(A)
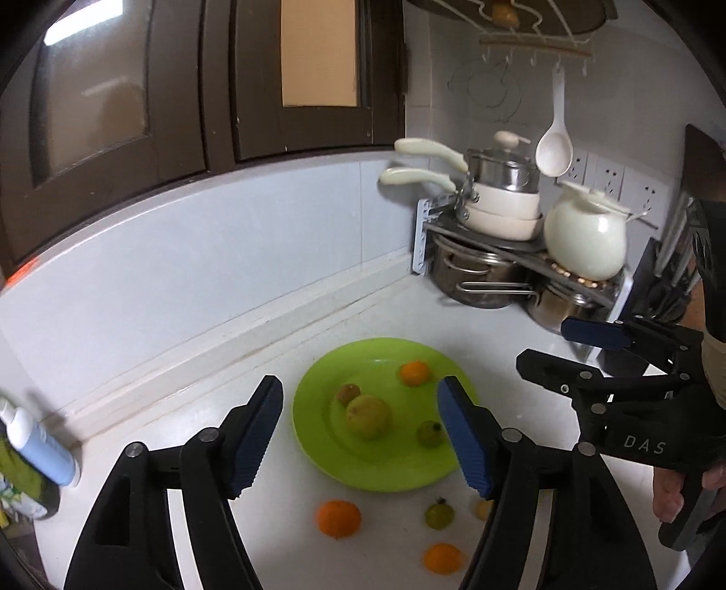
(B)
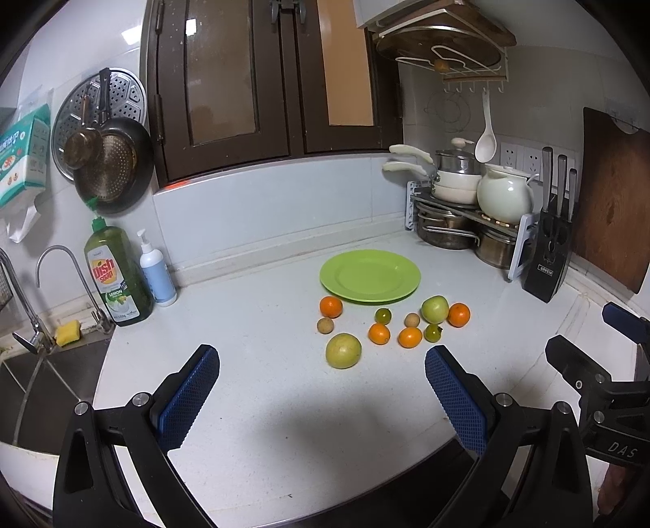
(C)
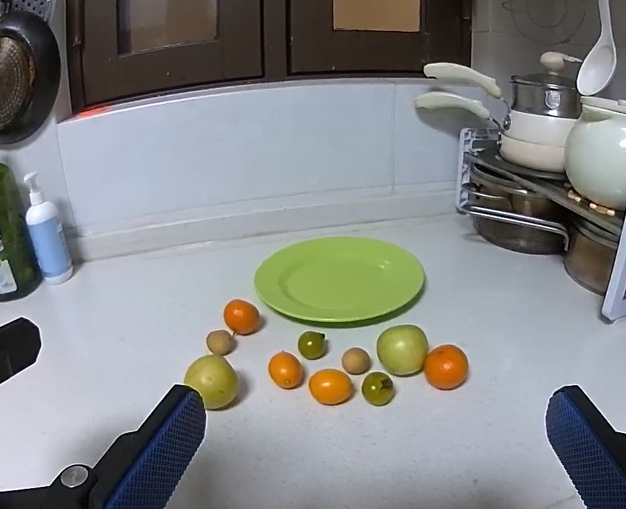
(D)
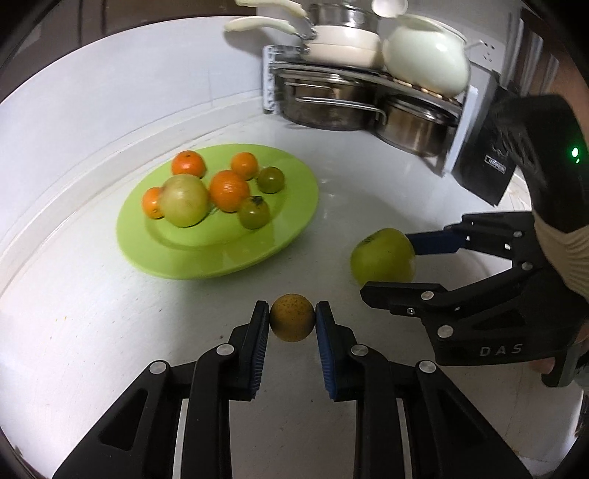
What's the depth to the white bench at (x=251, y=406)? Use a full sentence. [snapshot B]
The white bench at (x=251, y=406) has a depth from the camera of 29.3 cm.
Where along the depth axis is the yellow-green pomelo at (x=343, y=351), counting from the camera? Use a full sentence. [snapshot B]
The distance from the camera to the yellow-green pomelo at (x=343, y=351) comes out to 32.5 cm.
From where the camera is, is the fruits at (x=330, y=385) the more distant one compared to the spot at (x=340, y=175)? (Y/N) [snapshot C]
N
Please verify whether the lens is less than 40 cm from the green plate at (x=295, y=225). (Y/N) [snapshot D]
Y
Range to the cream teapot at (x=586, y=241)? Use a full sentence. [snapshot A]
The camera sees the cream teapot at (x=586, y=241) at a depth of 29.0 cm.
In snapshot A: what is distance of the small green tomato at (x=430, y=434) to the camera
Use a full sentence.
From the lens, the small green tomato at (x=430, y=434) is about 26.4 cm away.
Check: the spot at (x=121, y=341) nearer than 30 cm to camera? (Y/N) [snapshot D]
Y
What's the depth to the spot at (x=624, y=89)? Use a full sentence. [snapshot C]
In camera coordinates, the spot at (x=624, y=89) has a depth of 49.9 cm.
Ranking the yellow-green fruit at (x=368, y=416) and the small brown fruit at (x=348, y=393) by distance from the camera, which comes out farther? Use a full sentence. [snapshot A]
Between the yellow-green fruit at (x=368, y=416) and the small brown fruit at (x=348, y=393), the one lying at greater depth is the small brown fruit.
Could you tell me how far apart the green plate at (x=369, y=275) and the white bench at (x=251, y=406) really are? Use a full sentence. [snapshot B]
The straight-line distance between the green plate at (x=369, y=275) and the white bench at (x=251, y=406) is 37.4 cm.
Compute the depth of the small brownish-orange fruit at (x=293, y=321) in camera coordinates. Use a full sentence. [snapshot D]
The distance between the lens and the small brownish-orange fruit at (x=293, y=321) is 11.2 cm.
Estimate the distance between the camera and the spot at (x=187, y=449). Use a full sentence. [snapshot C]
From the look of it, the spot at (x=187, y=449) is 9.9 cm from the camera.
